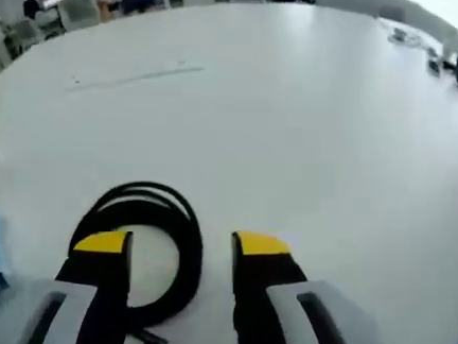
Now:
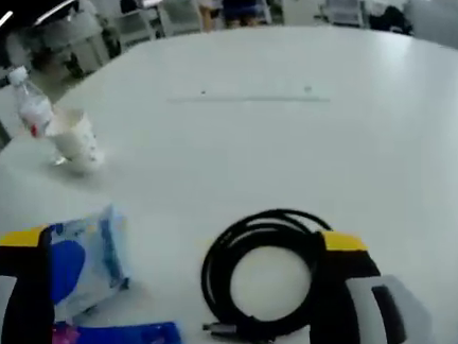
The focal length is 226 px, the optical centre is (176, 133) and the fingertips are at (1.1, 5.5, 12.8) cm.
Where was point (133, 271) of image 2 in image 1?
[14, 268]
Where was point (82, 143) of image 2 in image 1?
out of view
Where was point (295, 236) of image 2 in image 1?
[158, 211]
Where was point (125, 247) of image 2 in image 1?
[6, 248]
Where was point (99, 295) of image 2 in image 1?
out of view
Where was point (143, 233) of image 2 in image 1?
[20, 231]
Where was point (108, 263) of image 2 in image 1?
out of view
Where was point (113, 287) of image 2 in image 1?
out of view
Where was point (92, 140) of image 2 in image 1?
out of view
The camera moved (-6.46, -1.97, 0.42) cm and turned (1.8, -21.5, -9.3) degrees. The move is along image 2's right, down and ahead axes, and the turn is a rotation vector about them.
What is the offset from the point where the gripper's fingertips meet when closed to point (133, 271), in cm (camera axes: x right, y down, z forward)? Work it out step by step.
In image 1: (14, 268)
Lens distortion: too large to triangulate
Depth ≈ 17.7 cm
Right of the camera ≈ -4.0 cm
Down from the camera ≈ 12.7 cm
From the fingertips = (right, down, depth) − fingertips = (-4.0, 12.7, 17.7) − (1.1, 5.5, 12.8) = (-5.1, 7.2, 4.9) cm
If I closed now, would that point be between the fingertips? no
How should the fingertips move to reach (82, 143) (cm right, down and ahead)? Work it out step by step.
In image 1: out of view, so can't triangulate
Depth ≈ 28.6 cm
Right of the camera ≈ -12.8 cm
Down from the camera ≈ 1.4 cm
From the fingertips = (right, down, depth) − fingertips = (-12.8, 1.4, 28.6) − (1.1, 5.5, 12.8) = (-13.9, -4.1, 15.8) cm
If I closed now, would that point be between the fingertips? no
